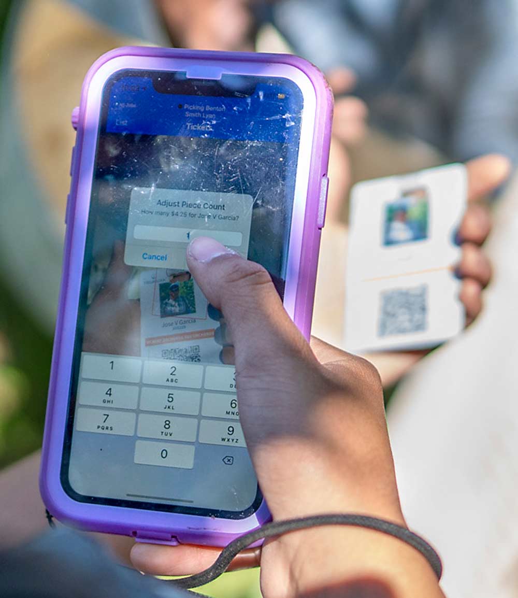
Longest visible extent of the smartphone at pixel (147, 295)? 160 mm
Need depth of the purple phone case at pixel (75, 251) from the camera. 343 mm
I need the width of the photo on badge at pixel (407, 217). 23 mm
